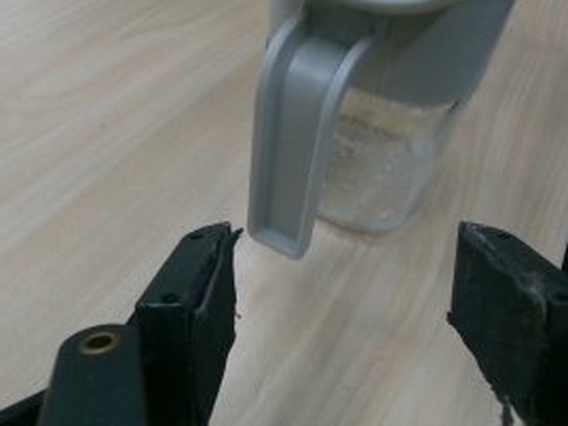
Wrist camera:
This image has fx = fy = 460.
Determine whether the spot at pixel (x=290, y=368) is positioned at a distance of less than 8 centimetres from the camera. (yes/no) No.
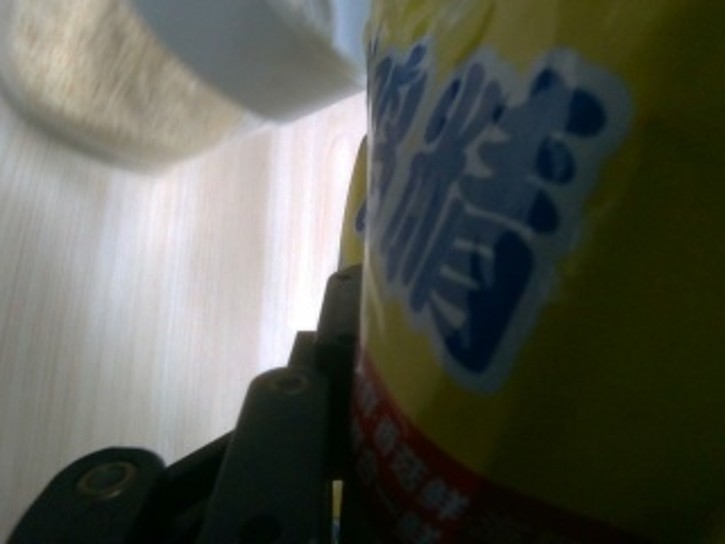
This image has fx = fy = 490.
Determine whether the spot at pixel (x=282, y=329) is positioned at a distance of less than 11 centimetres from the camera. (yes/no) No.
